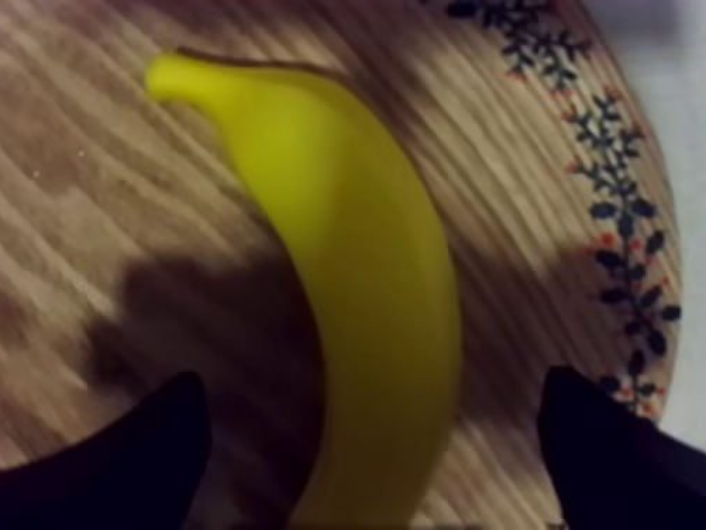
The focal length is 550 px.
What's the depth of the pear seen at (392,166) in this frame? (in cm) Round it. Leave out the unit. Can't see any pear
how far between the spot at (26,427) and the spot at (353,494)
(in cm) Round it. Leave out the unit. 11
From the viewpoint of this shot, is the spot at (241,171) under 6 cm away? No
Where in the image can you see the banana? (358,254)
